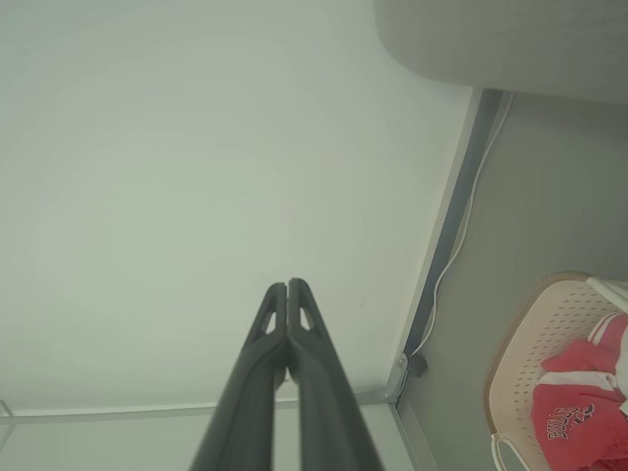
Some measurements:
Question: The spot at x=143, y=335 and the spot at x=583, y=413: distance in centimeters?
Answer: 90.3

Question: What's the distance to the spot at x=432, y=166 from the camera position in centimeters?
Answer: 77.4

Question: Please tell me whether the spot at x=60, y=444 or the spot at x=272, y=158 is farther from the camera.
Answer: spot at x=60, y=444

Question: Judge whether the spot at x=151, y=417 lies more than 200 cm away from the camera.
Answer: nope

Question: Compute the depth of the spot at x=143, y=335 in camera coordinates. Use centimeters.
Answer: 82.4

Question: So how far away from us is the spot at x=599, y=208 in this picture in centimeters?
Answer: 51.2

